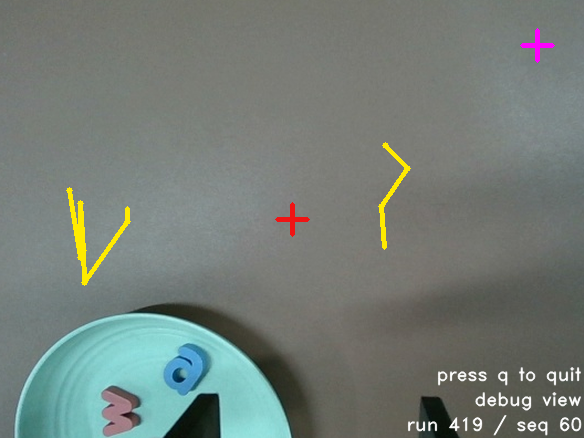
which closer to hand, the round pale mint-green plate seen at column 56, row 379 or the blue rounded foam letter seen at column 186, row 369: blue rounded foam letter
